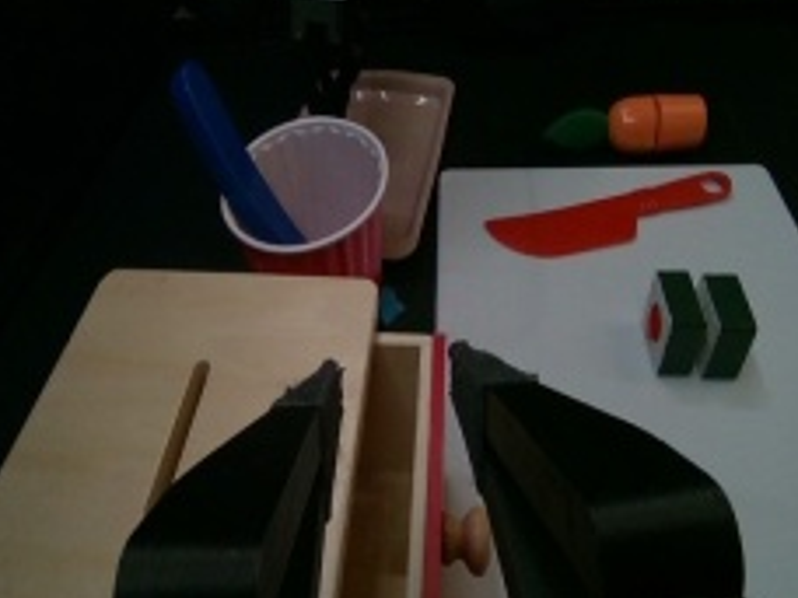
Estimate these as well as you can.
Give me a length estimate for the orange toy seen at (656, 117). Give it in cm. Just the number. 7.5
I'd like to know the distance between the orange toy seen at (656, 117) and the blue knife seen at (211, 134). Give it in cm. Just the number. 35.3
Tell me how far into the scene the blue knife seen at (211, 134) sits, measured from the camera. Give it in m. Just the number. 0.294
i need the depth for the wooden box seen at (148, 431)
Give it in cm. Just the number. 22.2
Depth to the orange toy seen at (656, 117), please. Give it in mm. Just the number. 441
